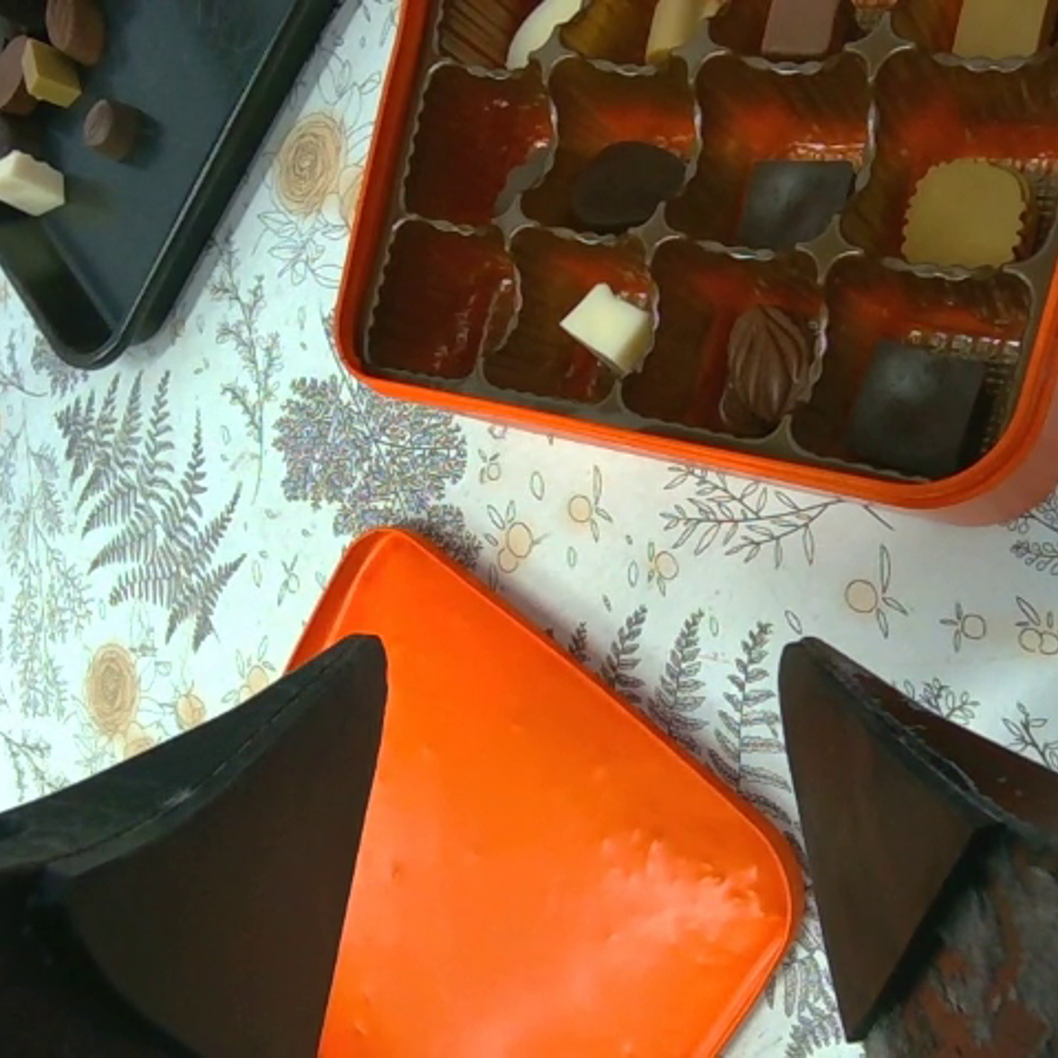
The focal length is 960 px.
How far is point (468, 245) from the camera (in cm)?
27.3
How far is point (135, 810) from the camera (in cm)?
8.0
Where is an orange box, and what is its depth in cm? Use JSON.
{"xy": [470, 274], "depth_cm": 27.9}
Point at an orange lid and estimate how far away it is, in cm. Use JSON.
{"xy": [574, 891], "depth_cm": 27.7}
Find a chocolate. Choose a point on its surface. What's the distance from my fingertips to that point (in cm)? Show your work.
Where the fingertips would meet: pixel (581, 657), depth: about 14.9 cm
Chocolate: pixel (633, 177), depth: about 25.2 cm
Ahead = object depth - fingertip depth = 25.2 - 14.9 = 10.3 cm
Right of the fingertips: about 1.3 cm
Down from the fingertips: about -11.5 cm
Straight-line distance = sqrt(ahead^2 + right^2 + down^2) = sqrt(10.3^2 + 1.3^2 + (-11.5)^2) = 15.5 cm
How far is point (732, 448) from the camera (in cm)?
20.4
